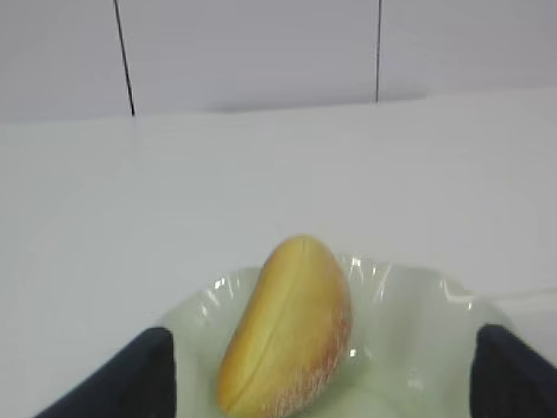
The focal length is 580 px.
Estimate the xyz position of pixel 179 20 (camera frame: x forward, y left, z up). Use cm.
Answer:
(85.9, 14.1, 27.2)

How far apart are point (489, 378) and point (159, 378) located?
60 mm

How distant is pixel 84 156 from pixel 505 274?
21.73 inches

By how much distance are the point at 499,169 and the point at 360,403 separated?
0.424 metres

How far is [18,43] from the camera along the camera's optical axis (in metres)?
0.832

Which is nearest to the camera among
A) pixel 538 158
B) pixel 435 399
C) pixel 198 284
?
pixel 435 399

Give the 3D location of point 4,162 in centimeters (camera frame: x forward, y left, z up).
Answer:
(77.6, 35.0, 6.0)

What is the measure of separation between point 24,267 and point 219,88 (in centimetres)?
48.4

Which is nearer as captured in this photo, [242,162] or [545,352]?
[545,352]

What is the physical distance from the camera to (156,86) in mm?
902

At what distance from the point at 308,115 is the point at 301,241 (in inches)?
22.99

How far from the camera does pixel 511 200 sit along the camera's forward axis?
597 mm

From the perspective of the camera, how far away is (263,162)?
734 mm

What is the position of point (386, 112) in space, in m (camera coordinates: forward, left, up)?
(0.917, -0.171, 0.153)

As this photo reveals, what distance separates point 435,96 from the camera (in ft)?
3.220

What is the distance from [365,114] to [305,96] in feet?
0.345

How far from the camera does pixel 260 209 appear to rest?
0.603 metres

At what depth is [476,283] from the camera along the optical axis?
0.459 metres

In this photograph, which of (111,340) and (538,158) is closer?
(111,340)

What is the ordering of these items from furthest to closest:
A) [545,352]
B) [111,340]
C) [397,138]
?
[397,138] > [111,340] > [545,352]

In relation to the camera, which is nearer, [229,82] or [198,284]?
[198,284]

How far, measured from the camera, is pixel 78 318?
1.461ft

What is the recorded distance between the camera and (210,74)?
2.974 feet
